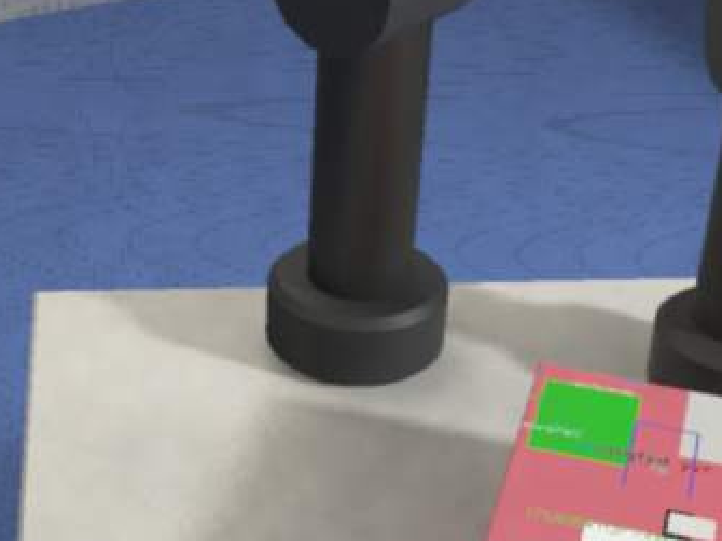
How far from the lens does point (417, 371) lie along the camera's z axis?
0.720 metres

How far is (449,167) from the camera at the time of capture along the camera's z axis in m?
2.448

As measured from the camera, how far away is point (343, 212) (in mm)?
690

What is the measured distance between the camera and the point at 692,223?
7.691 ft
